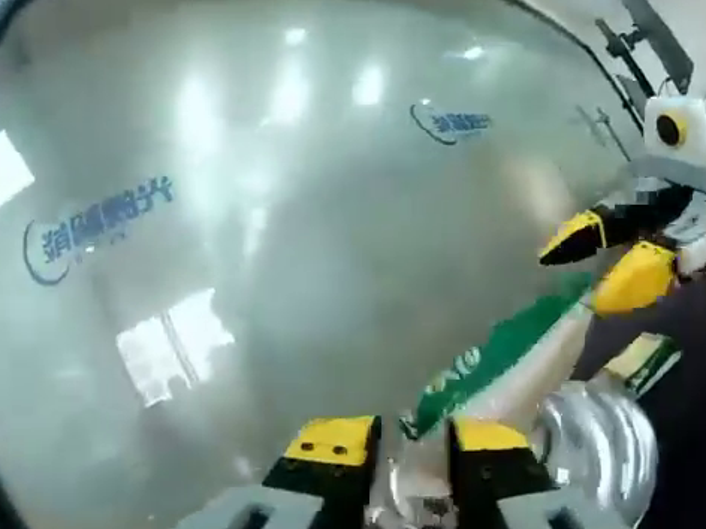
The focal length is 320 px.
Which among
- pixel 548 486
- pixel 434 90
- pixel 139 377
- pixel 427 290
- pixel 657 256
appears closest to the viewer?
pixel 548 486

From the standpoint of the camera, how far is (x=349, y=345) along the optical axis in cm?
35.6

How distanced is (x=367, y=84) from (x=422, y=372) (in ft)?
1.666

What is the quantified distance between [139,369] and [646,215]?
462 millimetres

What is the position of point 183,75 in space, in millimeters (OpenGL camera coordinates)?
(-283, 301, -386)

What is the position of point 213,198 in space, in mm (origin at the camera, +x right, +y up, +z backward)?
(-170, 81, -350)

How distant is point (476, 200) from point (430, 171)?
106mm

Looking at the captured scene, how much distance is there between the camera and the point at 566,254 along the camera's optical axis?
7.08 inches

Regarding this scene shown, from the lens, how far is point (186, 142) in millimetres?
356

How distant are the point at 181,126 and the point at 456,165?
0.468m

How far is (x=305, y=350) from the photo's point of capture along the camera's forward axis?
336 mm

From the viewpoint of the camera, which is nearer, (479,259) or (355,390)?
(355,390)

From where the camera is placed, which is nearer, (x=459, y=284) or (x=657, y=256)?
(x=657, y=256)

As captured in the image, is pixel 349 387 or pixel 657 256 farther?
pixel 349 387

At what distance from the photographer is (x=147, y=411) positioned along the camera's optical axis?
247 millimetres

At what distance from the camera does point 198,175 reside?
0.351 meters

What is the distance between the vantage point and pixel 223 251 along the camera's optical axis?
0.335 meters

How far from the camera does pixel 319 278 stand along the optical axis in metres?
0.370

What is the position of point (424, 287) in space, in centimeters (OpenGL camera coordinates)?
(9.7, -3.1, -42.4)

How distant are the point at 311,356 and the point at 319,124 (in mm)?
331

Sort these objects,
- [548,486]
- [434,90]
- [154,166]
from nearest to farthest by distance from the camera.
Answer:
[548,486], [154,166], [434,90]

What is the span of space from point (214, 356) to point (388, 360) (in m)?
0.202

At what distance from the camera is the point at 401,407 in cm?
35.5
